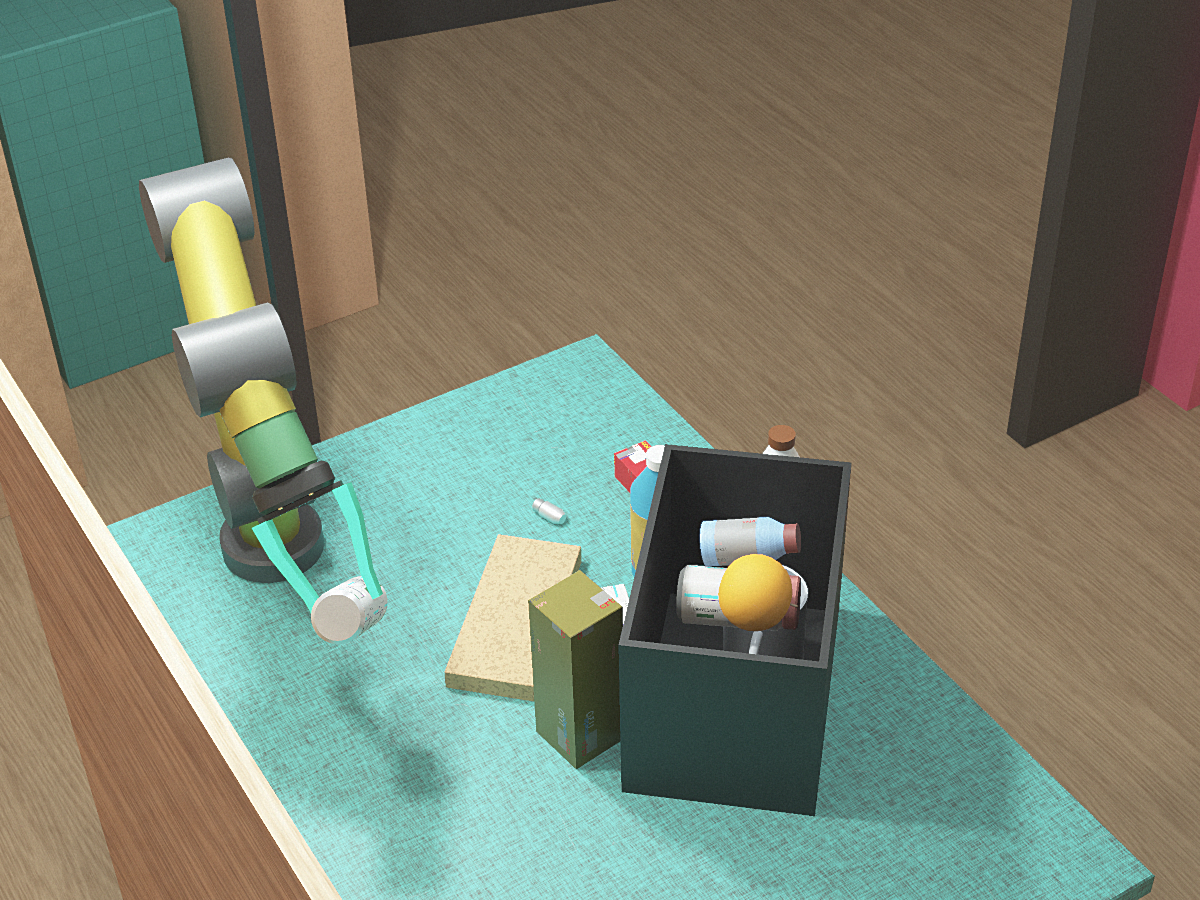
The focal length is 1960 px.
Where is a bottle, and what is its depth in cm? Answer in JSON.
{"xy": [747, 539], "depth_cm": 201.8}
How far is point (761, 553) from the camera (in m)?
2.018
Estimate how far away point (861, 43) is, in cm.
492.4
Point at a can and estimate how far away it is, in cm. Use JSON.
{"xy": [347, 611], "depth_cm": 188.7}
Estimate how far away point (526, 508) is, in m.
2.362
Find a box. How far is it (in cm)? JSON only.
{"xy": [576, 667], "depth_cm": 195.6}
